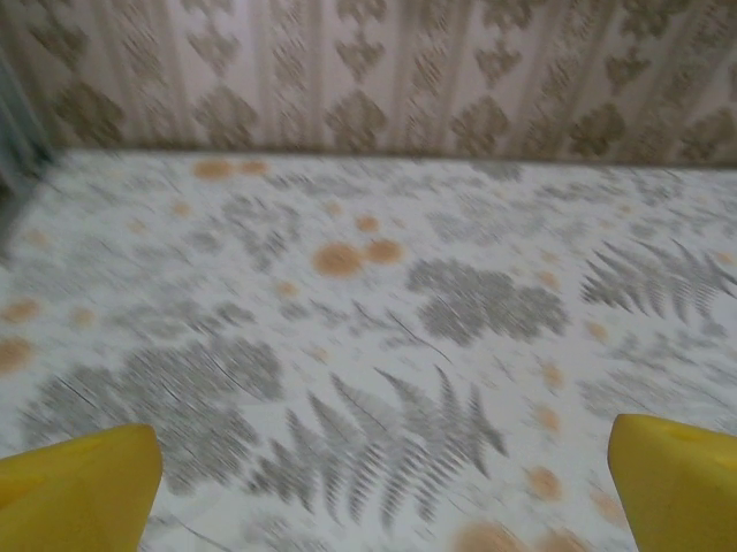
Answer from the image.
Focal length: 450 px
[request] The point at [130, 483] or the point at [394, 85], which one's closer?
(A) the point at [394, 85]
(B) the point at [130, 483]
[reply] (B)
[request] I wonder if the point at [335, 507] is further away from the camera than the point at [370, 416].
(A) No
(B) Yes
[reply] (A)
[request] Tell me the distance from the camera to the point at [92, 453].
(A) 51 mm
(B) 22 mm
(C) 33 mm
(D) 78 mm
[reply] (D)
